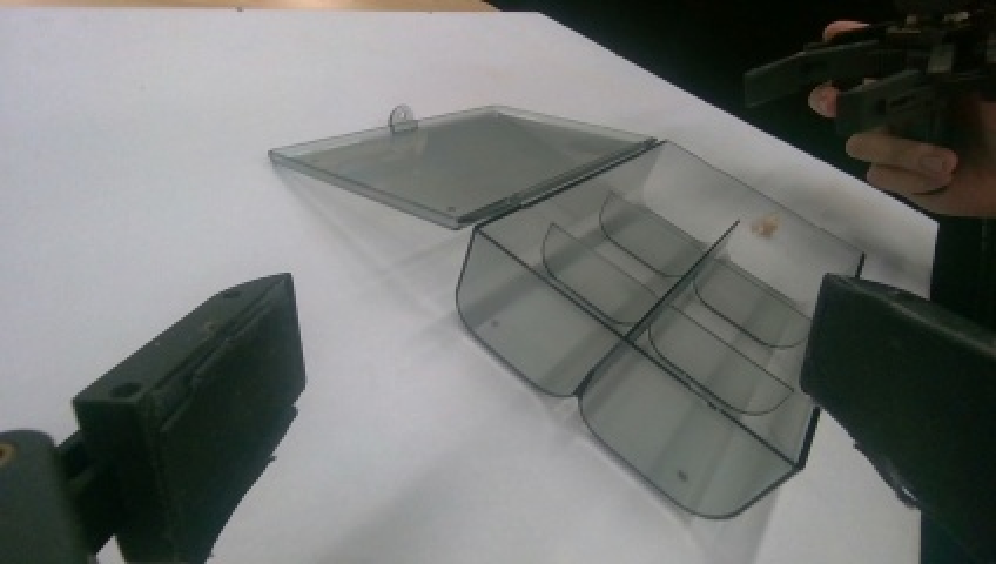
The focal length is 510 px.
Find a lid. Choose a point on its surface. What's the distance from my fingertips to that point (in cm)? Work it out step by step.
Where the fingertips would meet: pixel (543, 291), depth ≈ 11.2 cm
Lid: pixel (454, 168), depth ≈ 28.9 cm
Forward = object depth - fingertip depth = 28.9 - 11.2 = 17.7 cm
Right of the fingertips ≈ -3.5 cm
Down from the fingertips ≈ -6.7 cm
Total distance = sqrt(forward^2 + right^2 + down^2) = sqrt(17.7^2 + (-3.5)^2 + (-6.7)^2) = 19.2 cm
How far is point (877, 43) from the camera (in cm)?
31.9
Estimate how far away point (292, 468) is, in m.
0.14
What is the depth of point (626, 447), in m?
0.18
